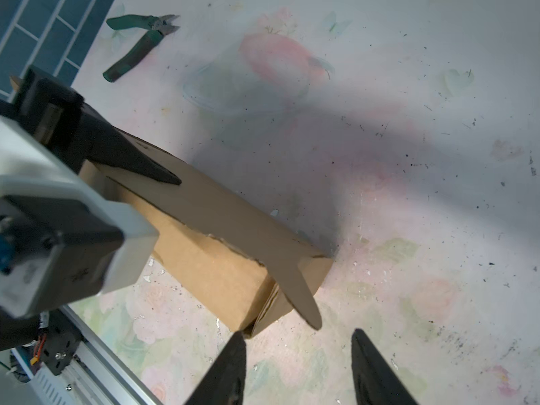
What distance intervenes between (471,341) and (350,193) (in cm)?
20.4

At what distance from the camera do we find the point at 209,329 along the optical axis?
1.106ft

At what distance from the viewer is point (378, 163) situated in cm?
29.5

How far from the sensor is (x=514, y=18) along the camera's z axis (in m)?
0.268

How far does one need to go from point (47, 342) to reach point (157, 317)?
22.5 cm

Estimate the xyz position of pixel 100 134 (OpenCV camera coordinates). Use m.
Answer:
(-0.101, -0.038, 0.152)

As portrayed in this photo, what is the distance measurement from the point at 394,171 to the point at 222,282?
0.830 feet

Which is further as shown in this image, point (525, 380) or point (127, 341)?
point (127, 341)

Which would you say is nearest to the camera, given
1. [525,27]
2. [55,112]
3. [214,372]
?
[214,372]

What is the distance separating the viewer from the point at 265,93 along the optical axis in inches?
15.05

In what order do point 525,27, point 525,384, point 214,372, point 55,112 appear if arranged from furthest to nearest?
point 525,27, point 525,384, point 55,112, point 214,372

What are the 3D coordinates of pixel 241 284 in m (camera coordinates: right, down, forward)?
(-0.017, 0.047, 0.140)

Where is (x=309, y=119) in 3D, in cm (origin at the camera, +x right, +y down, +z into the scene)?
(6.2, -11.5, 34.4)

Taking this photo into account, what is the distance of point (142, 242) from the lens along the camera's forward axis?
0.369 feet

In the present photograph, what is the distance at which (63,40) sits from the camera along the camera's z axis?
59.1cm

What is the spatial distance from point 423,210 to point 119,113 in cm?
56.7

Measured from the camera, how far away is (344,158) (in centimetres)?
31.3

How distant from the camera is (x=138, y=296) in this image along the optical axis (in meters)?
0.394

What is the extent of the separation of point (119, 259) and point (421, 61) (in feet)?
1.290

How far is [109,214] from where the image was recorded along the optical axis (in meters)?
0.108

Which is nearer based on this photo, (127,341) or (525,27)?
(525,27)

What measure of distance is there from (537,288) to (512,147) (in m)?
0.150

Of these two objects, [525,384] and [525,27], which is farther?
[525,27]
